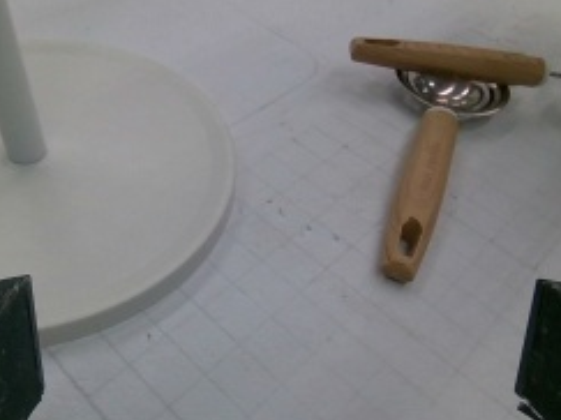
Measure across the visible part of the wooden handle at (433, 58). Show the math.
True size ≈ 12.0 cm
Edges: (351, 48), (546, 72)
Apparent size = √((546 - 351)² + (72 - 48)²) = 196 px
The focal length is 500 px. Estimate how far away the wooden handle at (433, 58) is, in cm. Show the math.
Depth = focal length · true size / apparent size = 500 · 12.0 / 196 = 30.6 cm
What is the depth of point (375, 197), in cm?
26.5
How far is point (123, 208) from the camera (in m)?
0.231
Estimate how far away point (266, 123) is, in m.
0.296
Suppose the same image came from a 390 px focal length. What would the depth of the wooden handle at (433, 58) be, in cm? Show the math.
Depth = focal length · true size / apparent size = 390 · 12.0 / 196 = 23.9 cm
